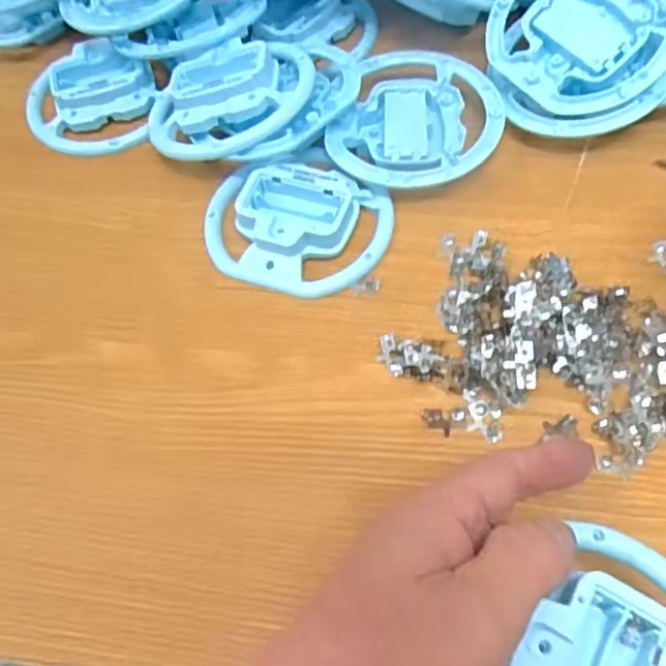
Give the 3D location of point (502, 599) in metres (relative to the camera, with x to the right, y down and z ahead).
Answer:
(0.048, 0.076, 0.191)

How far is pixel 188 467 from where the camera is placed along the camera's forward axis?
31.1 centimetres

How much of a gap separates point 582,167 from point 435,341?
0.147 meters

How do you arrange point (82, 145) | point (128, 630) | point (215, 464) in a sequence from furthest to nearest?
point (82, 145), point (215, 464), point (128, 630)

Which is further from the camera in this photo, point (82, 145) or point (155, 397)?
point (82, 145)

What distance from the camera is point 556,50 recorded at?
15.47 inches

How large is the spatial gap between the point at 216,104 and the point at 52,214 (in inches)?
4.75

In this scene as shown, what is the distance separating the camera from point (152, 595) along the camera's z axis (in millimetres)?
288

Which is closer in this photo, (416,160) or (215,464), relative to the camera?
(215,464)

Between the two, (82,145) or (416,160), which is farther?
(82,145)

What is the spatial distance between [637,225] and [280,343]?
0.204 m

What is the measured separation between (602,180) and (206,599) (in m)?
0.303

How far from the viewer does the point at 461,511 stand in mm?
222

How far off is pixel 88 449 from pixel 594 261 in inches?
10.80

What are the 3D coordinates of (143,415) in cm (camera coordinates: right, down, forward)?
(-9.3, 4.0, 32.6)

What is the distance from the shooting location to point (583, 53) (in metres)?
0.385

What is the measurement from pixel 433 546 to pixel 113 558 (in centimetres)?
16.1

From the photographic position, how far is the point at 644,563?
0.234 metres

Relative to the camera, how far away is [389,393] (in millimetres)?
323

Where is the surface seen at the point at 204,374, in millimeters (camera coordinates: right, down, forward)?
(-64, 21, 332)

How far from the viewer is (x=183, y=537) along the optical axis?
29.9 cm

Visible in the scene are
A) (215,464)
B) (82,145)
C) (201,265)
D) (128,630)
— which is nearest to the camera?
(128,630)

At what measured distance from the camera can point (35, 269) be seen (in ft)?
1.261
